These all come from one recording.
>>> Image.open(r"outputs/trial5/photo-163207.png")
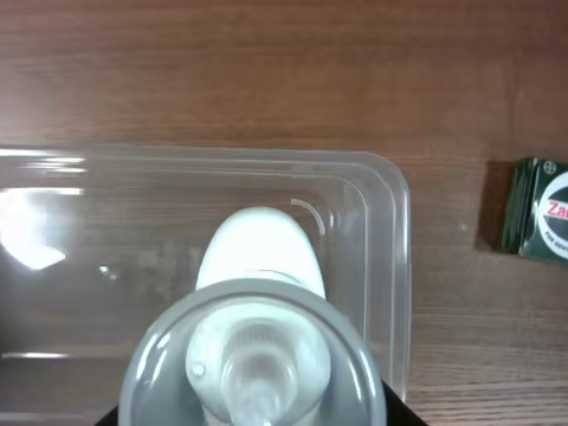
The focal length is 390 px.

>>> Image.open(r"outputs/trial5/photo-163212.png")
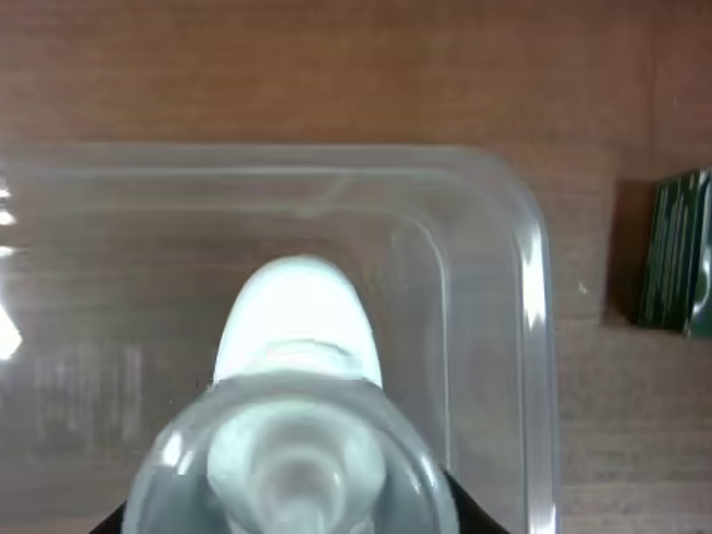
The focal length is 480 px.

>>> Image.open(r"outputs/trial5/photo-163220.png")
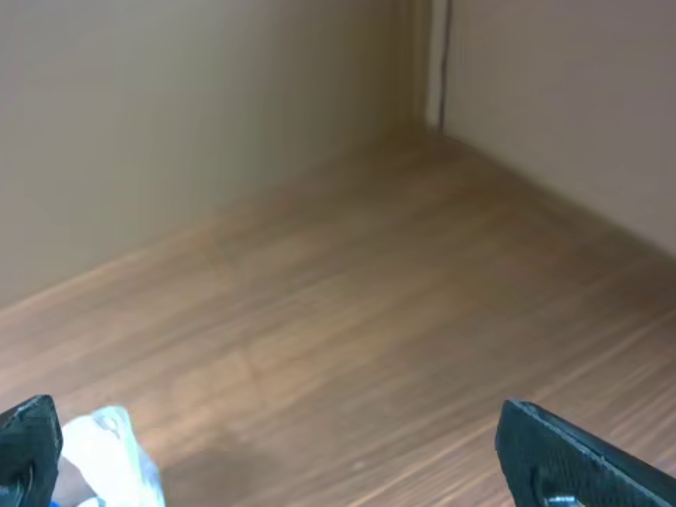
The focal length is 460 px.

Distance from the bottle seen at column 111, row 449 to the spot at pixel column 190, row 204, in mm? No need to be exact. That's roughly 444 millimetres.
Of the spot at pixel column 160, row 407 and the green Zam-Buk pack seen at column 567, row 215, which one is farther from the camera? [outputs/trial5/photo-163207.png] My answer is the green Zam-Buk pack seen at column 567, row 215.
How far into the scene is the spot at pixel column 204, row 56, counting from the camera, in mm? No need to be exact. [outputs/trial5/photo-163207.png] Its depth is about 254 millimetres.
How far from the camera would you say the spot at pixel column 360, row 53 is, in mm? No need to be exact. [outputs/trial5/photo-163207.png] Estimated at 261 millimetres.
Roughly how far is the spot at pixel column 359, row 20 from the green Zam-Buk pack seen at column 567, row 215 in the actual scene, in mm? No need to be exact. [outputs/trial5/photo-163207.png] About 182 millimetres apart.
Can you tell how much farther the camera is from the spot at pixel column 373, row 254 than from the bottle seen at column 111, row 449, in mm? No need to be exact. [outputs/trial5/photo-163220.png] It's 278 millimetres farther away.
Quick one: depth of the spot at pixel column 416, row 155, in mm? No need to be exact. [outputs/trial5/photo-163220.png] About 802 millimetres from the camera.
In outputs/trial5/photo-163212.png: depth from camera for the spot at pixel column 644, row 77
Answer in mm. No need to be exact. Roughly 216 millimetres.
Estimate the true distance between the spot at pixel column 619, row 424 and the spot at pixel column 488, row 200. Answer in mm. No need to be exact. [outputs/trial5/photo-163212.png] Around 108 millimetres.
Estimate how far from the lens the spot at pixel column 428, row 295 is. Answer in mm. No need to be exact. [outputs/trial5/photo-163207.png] It's about 263 millimetres away.
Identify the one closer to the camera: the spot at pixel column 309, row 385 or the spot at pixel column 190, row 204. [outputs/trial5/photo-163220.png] Should be the spot at pixel column 309, row 385.
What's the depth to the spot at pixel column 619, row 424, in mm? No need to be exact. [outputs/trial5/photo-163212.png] Roughly 210 millimetres.
